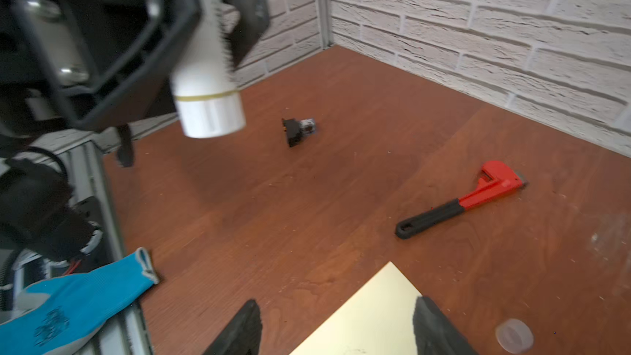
(1) The gripper needs to line up with the red wrench near (464, 200); what side-to-side move does that take? Answer in inches. No need to be exact. Leave out the unit. Count right as positive.
Solution: 8
(2) Is the glue stick near (207, 101) positioned to the left or right of the gripper in this frame?
Solution: left
(3) Measured only along the gripper's pointing direction, how far away from the fingertips is the red wrench near (464, 200)? Answer in inches. No need to be exact. Leave out the unit.
Solution: 10
(4) how much up/down does the arm need to go, in the gripper's own frame, to face the glue stick near (207, 101) straight on
Answer in inches. No need to be exact. Leave out the unit. Positive means down.
Solution: -3
